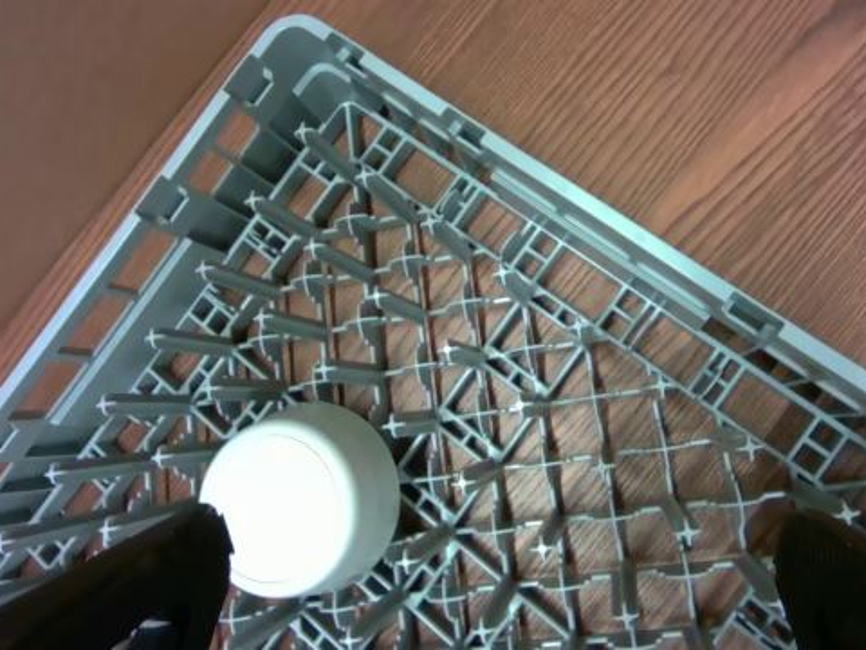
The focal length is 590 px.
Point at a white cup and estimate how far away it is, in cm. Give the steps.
Location: (300, 484)
Edges: (273, 416), (337, 587)
Span in pixels = √((337 − 273)² + (587 − 416)²) = 183 px
Real span ≈ 10.2 cm
Distance from the camera = focal length × real span / span in pixels = 590 × 10.2 / 183 = 32.9 cm
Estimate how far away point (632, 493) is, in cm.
38.0
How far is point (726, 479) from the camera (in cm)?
36.6
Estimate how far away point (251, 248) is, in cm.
44.2
